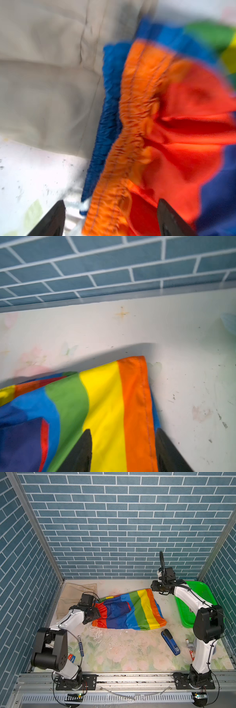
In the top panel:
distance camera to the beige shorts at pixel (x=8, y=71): 117 mm
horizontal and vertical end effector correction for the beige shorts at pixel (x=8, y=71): 88 mm left, 77 mm up
